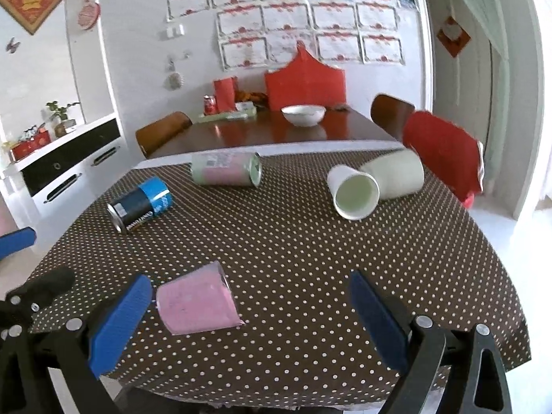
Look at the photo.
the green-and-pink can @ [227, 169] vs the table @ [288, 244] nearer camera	The table.
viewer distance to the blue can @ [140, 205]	15.8 inches.
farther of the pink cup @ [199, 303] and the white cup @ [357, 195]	The white cup.
